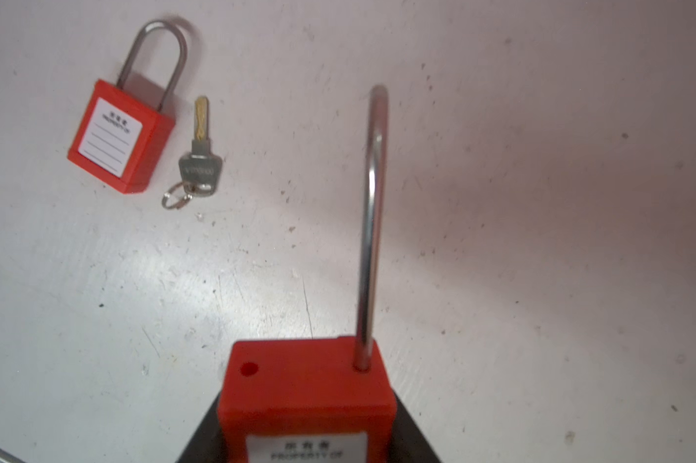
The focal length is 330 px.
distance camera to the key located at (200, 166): 19.0 centimeters
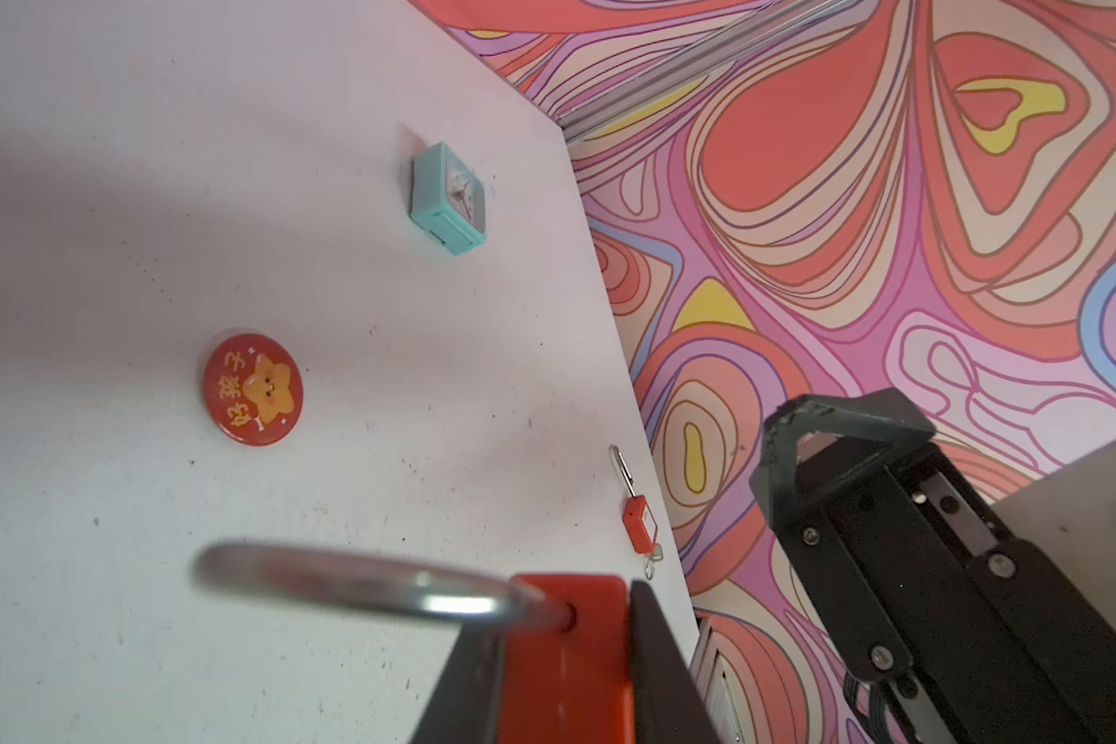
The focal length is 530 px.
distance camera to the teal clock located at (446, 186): 40.1 centimeters
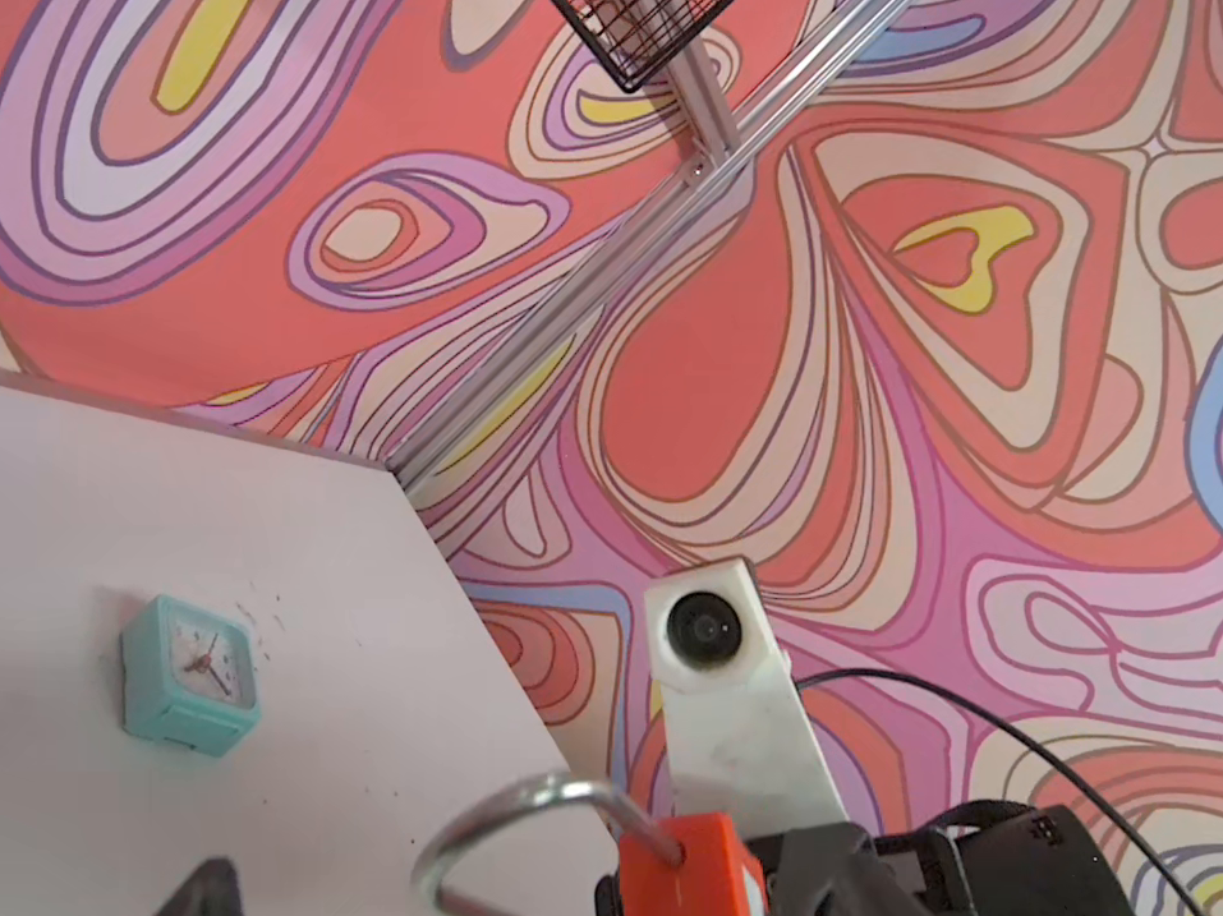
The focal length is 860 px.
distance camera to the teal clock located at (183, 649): 43.3 centimeters
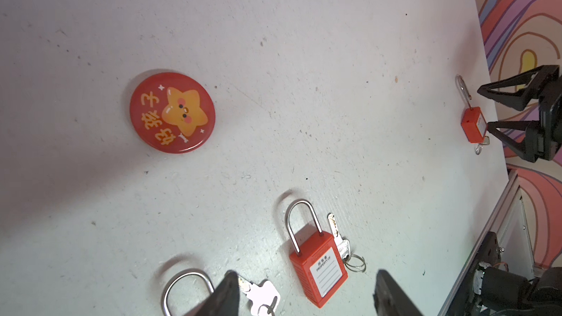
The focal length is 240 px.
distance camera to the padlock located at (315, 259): 20.1 centimeters
